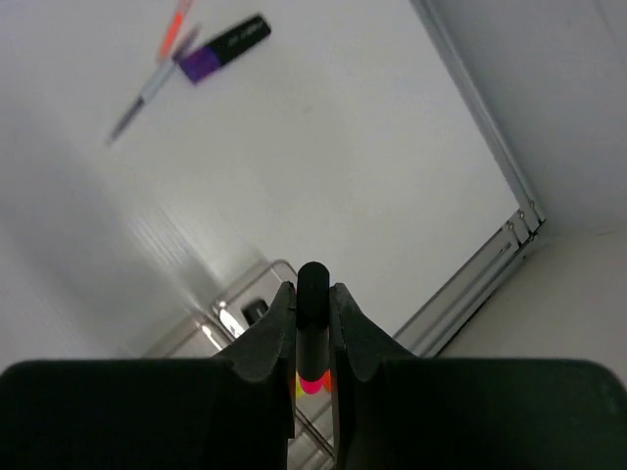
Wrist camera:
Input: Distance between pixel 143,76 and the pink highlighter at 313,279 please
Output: 0.322 metres.
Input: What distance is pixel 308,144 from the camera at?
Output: 0.425 metres.
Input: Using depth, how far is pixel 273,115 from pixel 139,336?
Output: 0.256 metres.
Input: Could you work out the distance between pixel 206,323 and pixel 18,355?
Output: 0.148 metres.
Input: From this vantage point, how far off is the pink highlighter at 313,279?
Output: 0.137 metres.
